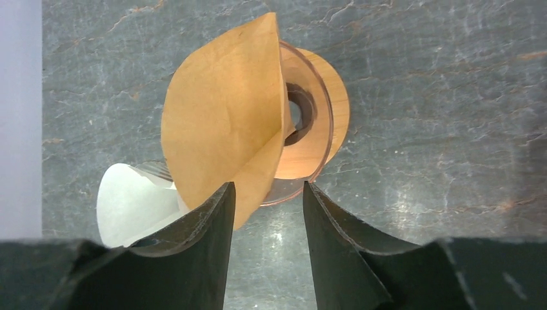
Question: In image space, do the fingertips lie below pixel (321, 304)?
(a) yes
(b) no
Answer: (b) no

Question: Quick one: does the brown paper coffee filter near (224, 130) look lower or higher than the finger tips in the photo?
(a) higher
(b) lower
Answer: (a) higher

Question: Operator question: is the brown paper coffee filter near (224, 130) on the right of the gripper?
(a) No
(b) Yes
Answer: (a) No

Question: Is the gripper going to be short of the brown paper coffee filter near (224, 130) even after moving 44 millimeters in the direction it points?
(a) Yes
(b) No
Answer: (b) No

